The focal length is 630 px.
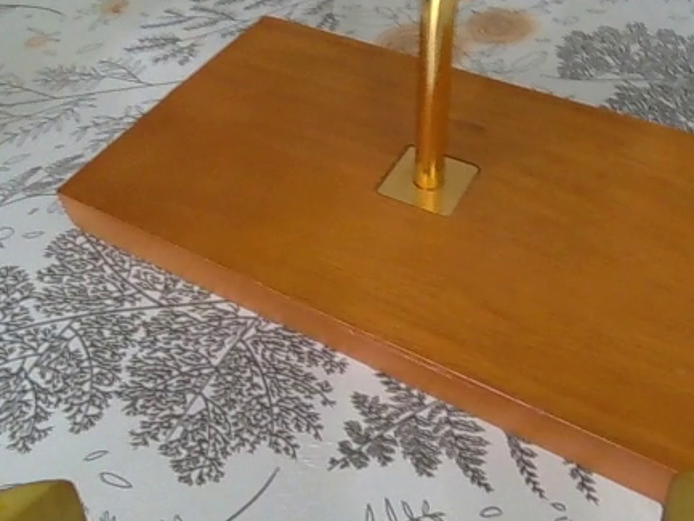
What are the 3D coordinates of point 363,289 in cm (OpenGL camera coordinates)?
(0.5, -0.8, -17.5)

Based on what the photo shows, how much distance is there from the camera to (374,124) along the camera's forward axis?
0.22 meters

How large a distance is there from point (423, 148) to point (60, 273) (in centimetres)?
12.5

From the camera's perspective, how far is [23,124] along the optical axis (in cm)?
25.9

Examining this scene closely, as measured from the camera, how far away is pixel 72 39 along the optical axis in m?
0.30

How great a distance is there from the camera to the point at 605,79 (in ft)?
0.85

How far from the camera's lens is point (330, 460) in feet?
0.53

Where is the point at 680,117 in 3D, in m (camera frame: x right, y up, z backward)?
(0.131, 0.056, -0.240)

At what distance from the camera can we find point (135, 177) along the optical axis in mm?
209

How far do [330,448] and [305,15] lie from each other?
21.7 cm

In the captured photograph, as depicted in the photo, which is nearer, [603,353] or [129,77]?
[603,353]

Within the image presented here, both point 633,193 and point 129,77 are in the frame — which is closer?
point 633,193

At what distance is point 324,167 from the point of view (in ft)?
0.68

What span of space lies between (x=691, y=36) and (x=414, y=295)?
0.20 meters

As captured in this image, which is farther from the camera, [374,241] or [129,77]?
[129,77]

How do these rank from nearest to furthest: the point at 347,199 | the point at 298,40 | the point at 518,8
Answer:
the point at 347,199
the point at 298,40
the point at 518,8

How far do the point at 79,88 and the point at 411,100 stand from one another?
147 mm

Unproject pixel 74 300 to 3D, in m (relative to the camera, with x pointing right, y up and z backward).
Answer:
(-0.086, -0.013, -0.199)

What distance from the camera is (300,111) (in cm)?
22.6

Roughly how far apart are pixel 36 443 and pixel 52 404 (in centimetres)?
1.1

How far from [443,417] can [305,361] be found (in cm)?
4.2

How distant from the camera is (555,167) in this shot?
0.20m

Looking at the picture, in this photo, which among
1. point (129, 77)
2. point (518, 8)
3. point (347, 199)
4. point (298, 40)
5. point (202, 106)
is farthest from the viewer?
point (518, 8)
